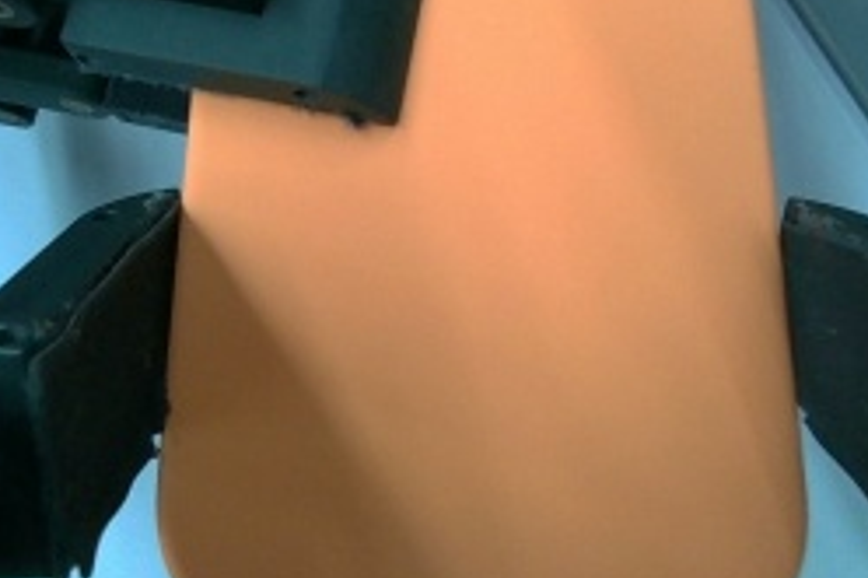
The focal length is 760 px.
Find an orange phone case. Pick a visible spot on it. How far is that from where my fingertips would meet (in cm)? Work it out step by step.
Where the fingertips would meet: pixel (461, 222), depth ≈ 11.2 cm
Orange phone case: pixel (481, 390), depth ≈ 7.8 cm
Ahead = object depth - fingertip depth = 7.8 - 11.2 = -3.4 cm
Right of the fingertips ≈ -0.1 cm
Down from the fingertips ≈ 1.5 cm
Total distance = √(ahead² + right² + down²) = √((-3.4)² + (-0.1)² + 1.5²) = 3.7 cm
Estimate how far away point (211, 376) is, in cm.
7.9
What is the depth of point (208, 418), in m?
0.08
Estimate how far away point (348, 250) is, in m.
0.08
